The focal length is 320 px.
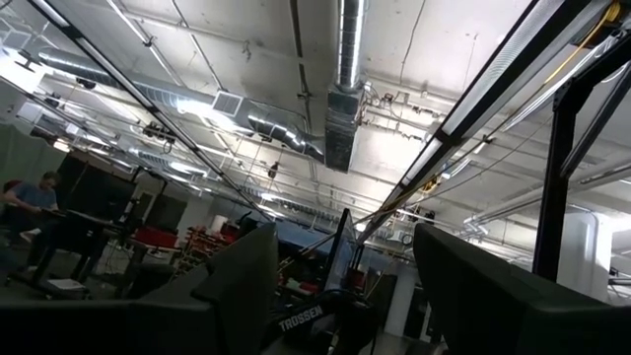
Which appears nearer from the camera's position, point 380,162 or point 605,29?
point 605,29

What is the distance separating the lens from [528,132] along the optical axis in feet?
8.73

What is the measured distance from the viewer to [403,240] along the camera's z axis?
4947mm

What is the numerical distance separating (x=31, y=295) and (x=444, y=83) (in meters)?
4.04

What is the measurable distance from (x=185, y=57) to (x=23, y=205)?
2.33 meters

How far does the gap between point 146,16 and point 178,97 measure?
0.82m

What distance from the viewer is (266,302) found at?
0.09 m

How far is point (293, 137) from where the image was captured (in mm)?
3573

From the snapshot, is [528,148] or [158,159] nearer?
[528,148]

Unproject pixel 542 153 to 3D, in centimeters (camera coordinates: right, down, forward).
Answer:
(203.1, -24.6, 286.1)

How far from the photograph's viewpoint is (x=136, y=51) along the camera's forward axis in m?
3.42

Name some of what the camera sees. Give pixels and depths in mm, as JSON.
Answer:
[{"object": "ceiling", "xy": [286, 59], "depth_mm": 2855}]

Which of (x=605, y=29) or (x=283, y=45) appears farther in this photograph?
(x=283, y=45)

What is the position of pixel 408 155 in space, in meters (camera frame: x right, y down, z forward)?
(1.001, -0.279, 3.538)

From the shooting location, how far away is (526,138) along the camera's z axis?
2.63m

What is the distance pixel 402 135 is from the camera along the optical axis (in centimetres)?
299.4

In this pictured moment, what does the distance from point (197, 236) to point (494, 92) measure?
14.278 feet

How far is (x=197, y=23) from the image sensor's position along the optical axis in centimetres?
277.5
